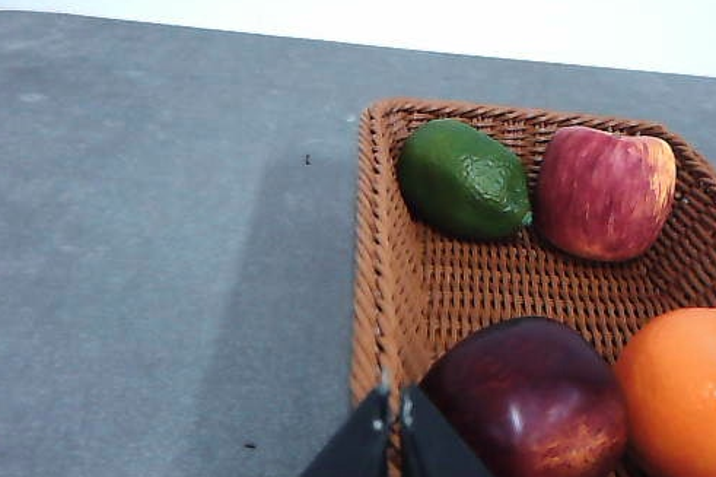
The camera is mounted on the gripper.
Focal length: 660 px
**Question:** Suppose the green lime at (x=461, y=181) were placed in the dark red apple at (x=525, y=390)'s spot. Would it appear smaller in the camera image than it does now?
**Answer:** no

**Question:** Which of the dark red apple at (x=525, y=390) or the green lime at (x=461, y=181) leaves more empty space between itself and the bottom of the image?
**Answer:** the green lime

**Question:** Starting from the middle of the photo, should the arm slide right or left to touch the dark red apple at (x=525, y=390)?
**Answer:** right

